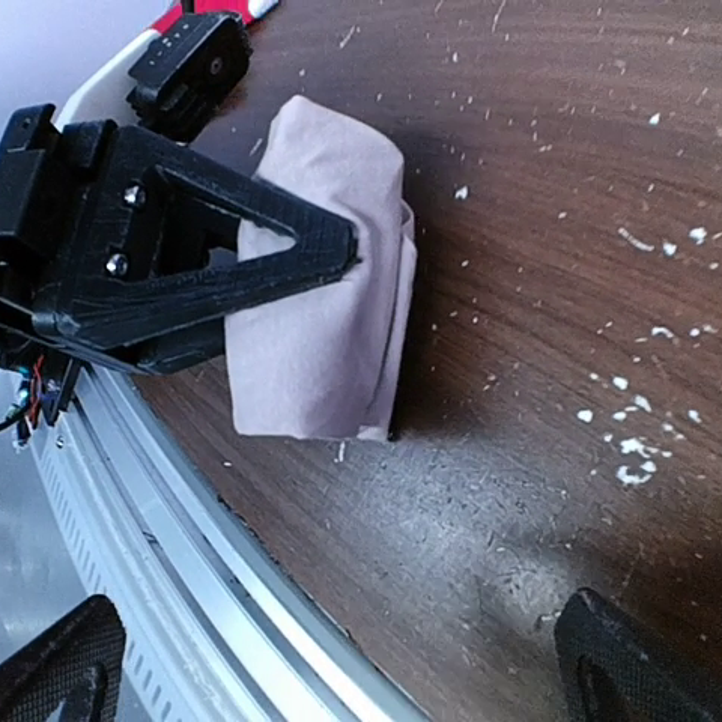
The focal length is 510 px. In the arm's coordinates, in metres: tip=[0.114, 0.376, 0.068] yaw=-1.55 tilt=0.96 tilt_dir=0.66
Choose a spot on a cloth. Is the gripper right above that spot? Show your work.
Cloth: at (315, 354)
Spot straight below the gripper: (473, 591)
Gap right in the image ≈ -0.019 m
Gap up in the image ≈ 0.065 m
Image right, in the arm's axes = (cos(yaw), sin(yaw)) = (cos(-1.55), sin(-1.55)) = (0.021, -1.000)
Image up, in the arm's axes = (-sin(yaw), cos(yaw)) = (1.000, 0.021)
Move = gap right × image right + gap up × image up = -0.019 × (0.021, -1.000) + 0.065 × (1.000, 0.021) = (0.065, 0.020) m
Target = tip + move = (0.114, 0.376) + (0.065, 0.020) = (0.179, 0.396) m
Length of the move = √(0.065² + 0.020²) = 0.068 m
Lined up (within 0.02 m)? 0.068 ≥ 0.02, so no
